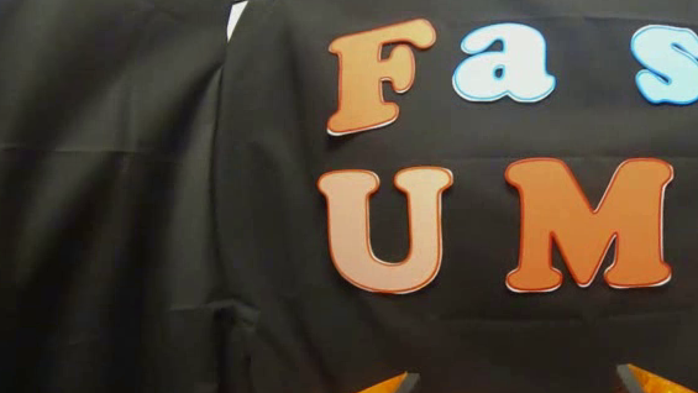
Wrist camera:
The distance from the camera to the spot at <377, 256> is 90cm.
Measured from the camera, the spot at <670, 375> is 60cm away.
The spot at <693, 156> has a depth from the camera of 63cm.
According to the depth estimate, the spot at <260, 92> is 108cm from the camera.
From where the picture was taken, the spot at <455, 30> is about 90cm away.
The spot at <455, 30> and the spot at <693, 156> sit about 69cm from each other.
